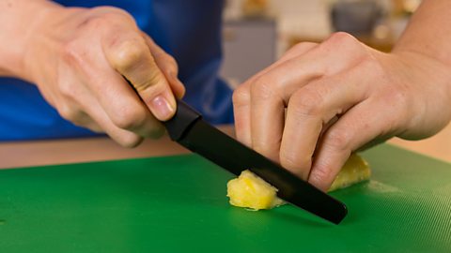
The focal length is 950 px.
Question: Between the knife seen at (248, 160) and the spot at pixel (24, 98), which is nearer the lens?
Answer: The knife seen at (248, 160)

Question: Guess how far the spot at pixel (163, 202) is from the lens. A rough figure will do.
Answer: 24 inches

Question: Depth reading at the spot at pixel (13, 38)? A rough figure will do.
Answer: 27 inches

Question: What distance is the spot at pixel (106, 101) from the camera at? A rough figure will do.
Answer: 24 inches

